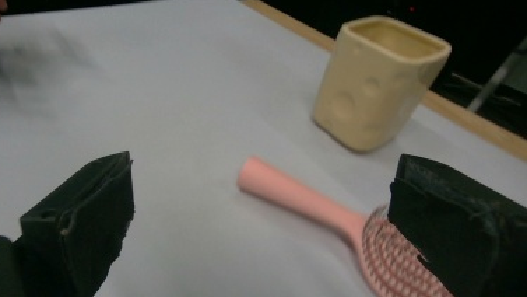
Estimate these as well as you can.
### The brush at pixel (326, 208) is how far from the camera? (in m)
0.242

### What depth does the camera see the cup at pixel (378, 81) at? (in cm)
26.9

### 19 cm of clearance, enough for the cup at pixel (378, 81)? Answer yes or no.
Yes

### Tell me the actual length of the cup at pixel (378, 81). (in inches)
5.3

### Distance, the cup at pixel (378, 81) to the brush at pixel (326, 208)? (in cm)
12.3

